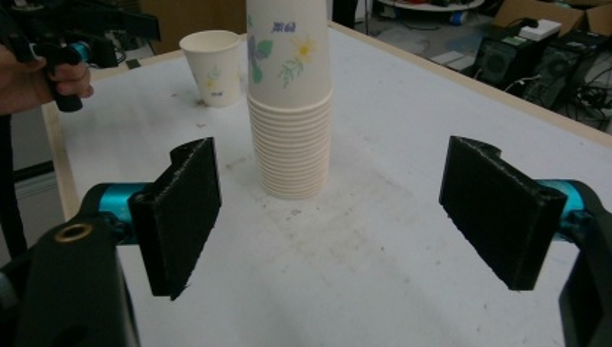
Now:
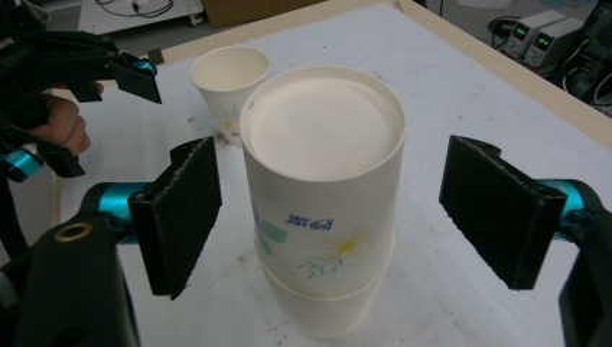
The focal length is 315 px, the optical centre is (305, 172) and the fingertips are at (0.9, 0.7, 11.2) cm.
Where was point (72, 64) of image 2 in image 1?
[92, 14]
